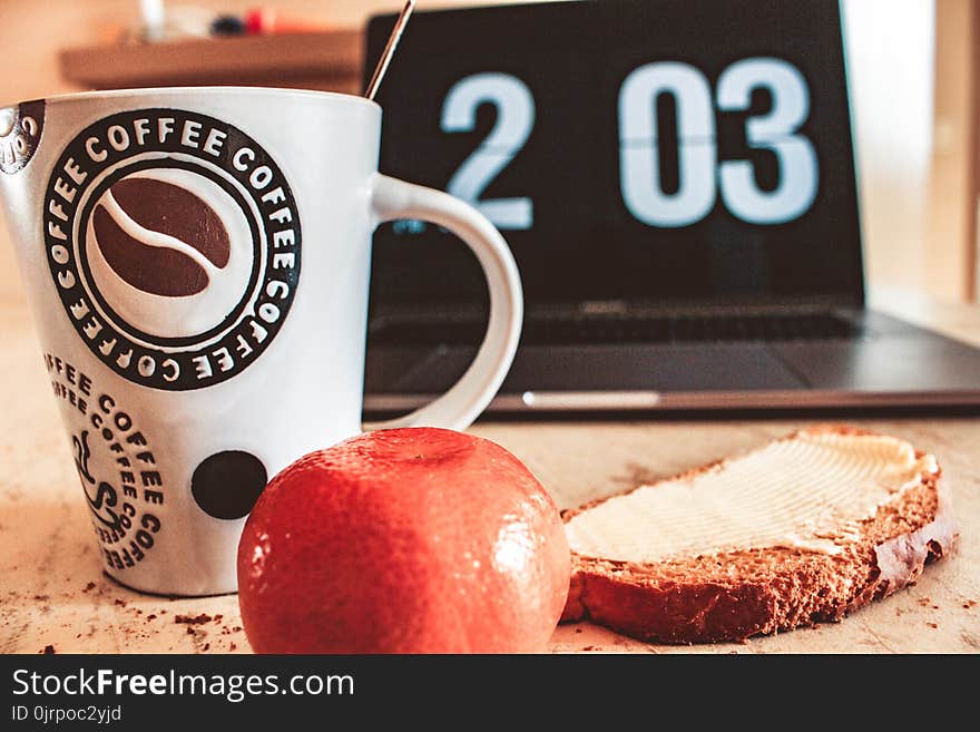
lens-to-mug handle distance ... 29 cm
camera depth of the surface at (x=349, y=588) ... 23 cm
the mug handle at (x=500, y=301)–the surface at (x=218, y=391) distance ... 7 cm
